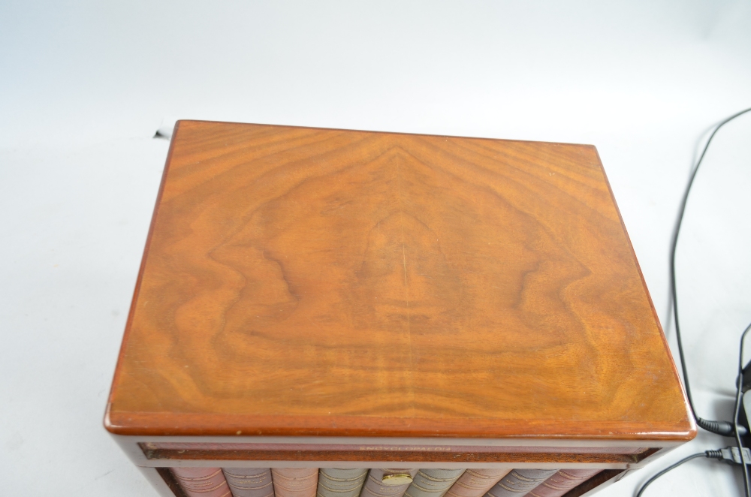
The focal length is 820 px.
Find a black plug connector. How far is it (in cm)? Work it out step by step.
Location: (721, 427)
Opposite edges: (696, 422), (747, 432)
Size in the image = sqrt((747 - 696)^2 + (432 - 422)^2) = 52 px
Physical size ≈ 4.8 cm
Depth = focal length * physical size / size in the image = 820 * 4.8 / 52 = 75.7 cm
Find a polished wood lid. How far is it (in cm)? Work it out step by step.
Location: (389, 292)
Opposite edges: (141, 274), (655, 314)
Size in the image = sqrt((655 - 141)^2 + (314 - 274)^2) = 516 px
Physical size ≈ 35.3 cm
Depth = focal length * physical size / size in the image = 820 * 35.3 / 516 = 56.1 cm
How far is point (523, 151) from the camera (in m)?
0.667
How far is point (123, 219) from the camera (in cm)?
84.5
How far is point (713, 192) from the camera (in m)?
1.001
